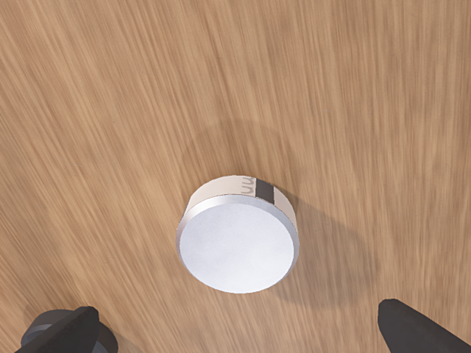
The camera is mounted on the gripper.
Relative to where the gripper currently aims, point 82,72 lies 9.7 cm left and 8.0 cm up.
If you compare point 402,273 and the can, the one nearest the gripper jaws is the can.
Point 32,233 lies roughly 25.4 cm from the fingertips.
